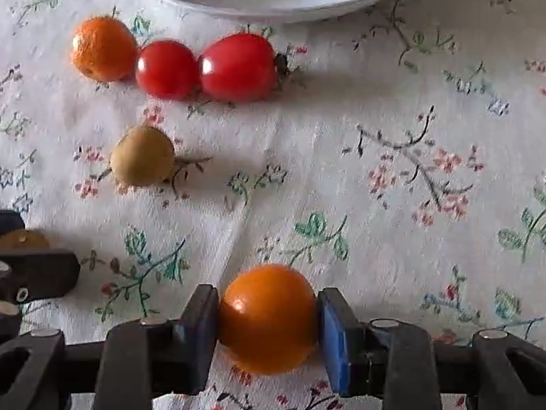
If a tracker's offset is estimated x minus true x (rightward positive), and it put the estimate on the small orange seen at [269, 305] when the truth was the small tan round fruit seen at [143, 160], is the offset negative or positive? positive
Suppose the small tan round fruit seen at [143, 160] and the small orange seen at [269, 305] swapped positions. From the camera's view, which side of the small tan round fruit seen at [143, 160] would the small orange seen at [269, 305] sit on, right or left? left
